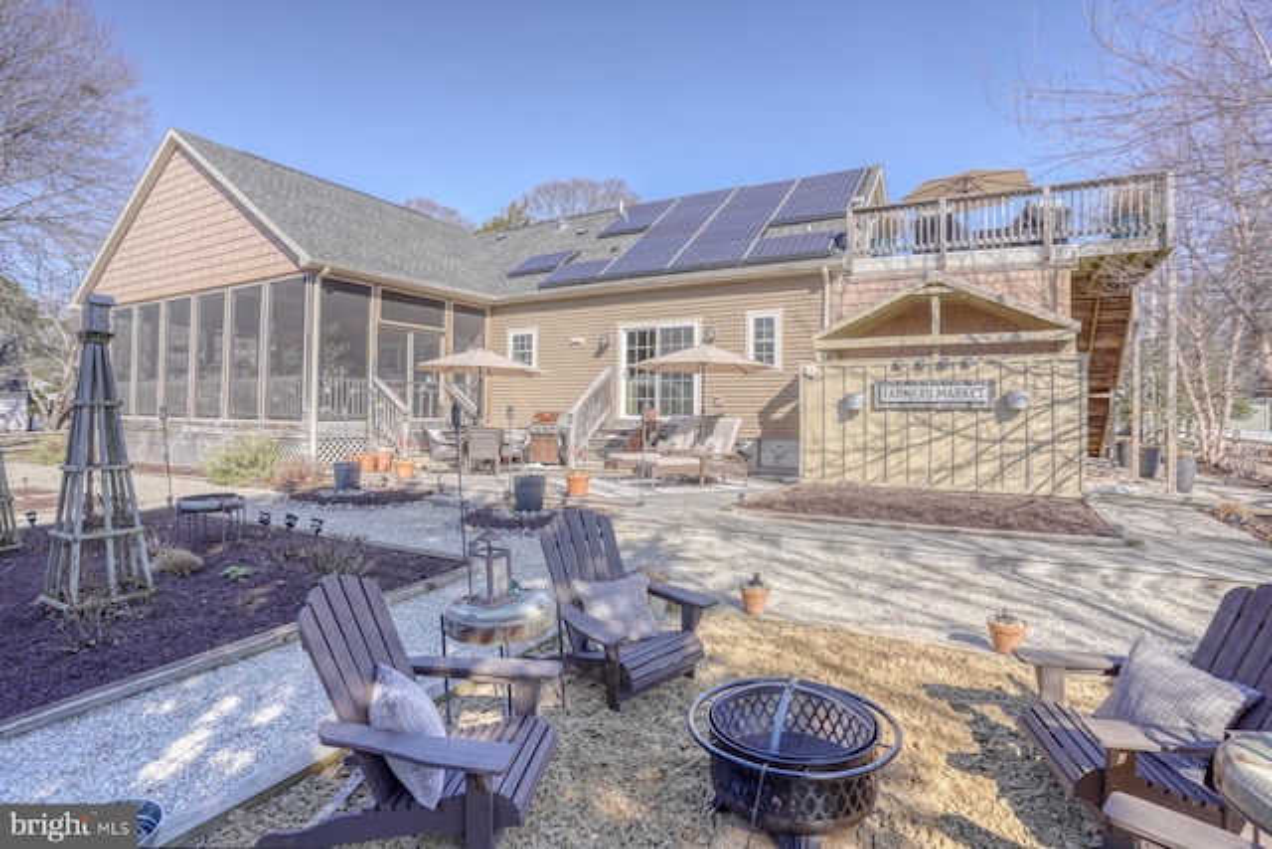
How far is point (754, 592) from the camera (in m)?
4.273
